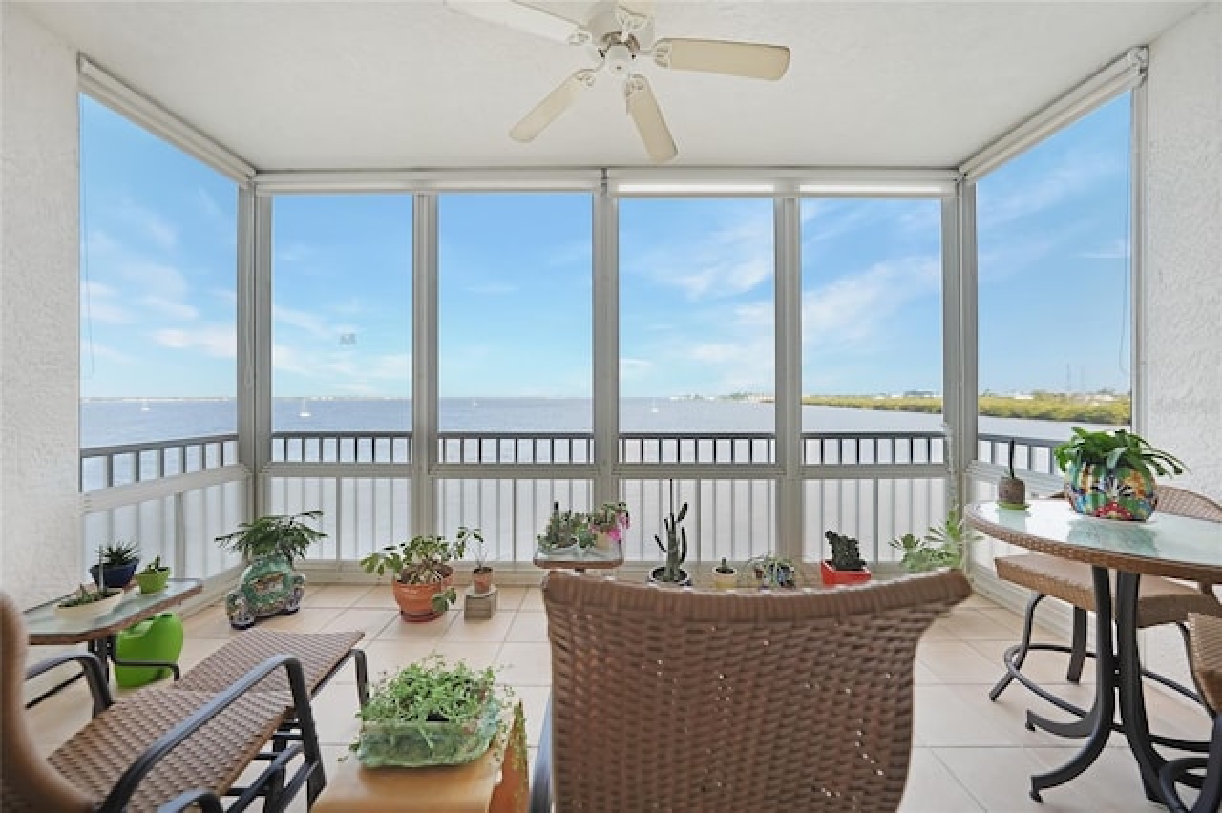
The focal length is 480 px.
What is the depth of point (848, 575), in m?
2.751
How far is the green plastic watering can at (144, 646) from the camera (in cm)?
209.6
